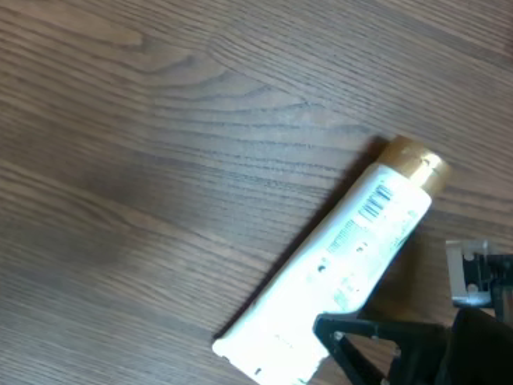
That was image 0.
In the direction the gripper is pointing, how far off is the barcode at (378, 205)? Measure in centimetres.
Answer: approximately 20.9 cm
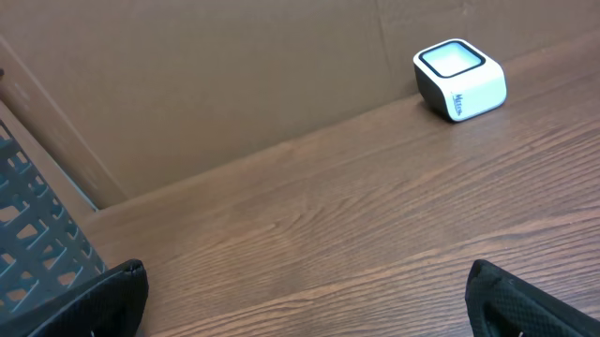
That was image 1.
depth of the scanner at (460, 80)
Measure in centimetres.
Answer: approximately 43.3 cm
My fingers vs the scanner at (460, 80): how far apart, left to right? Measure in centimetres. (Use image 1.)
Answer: right: 22.8 cm
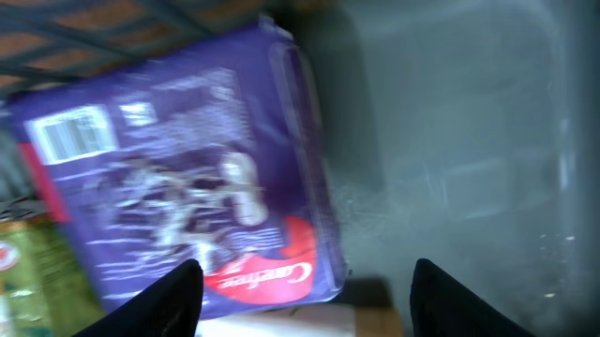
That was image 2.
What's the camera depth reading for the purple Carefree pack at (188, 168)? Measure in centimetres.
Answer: approximately 12.1 cm
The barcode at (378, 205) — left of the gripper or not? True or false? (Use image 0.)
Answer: false
